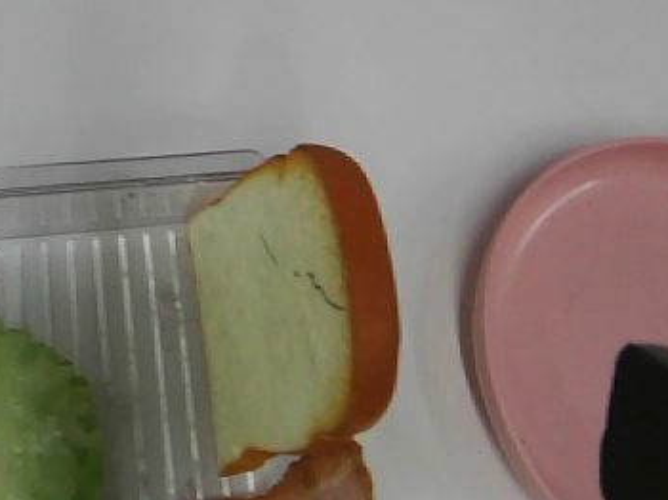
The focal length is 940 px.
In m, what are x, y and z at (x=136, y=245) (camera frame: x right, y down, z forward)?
(-0.088, -0.002, 0.414)

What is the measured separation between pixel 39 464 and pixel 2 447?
0.02 meters

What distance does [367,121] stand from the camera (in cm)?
46.5

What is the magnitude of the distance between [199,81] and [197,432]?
164mm

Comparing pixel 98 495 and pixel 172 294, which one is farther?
pixel 172 294

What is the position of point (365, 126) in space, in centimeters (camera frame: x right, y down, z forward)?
(1.6, -6.0, 46.3)

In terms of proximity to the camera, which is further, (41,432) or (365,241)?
(41,432)

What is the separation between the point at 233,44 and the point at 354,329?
215 millimetres

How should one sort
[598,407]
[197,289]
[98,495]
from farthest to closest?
[598,407] → [197,289] → [98,495]

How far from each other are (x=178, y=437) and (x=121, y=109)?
0.495 feet

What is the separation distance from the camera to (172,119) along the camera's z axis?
43.5 cm

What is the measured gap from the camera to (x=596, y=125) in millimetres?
503

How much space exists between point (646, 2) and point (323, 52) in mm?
191

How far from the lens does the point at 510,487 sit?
435 mm

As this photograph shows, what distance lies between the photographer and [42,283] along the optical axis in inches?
15.65

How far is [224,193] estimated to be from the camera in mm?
376

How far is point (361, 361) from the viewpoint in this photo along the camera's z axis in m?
0.29

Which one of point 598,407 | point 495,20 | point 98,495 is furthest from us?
point 495,20

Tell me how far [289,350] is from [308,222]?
4.7 centimetres

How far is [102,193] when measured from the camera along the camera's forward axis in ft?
1.24

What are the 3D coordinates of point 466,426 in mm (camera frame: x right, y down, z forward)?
(58, 78, 437)

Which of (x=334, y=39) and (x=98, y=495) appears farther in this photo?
(x=334, y=39)

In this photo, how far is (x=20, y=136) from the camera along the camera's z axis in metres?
0.41
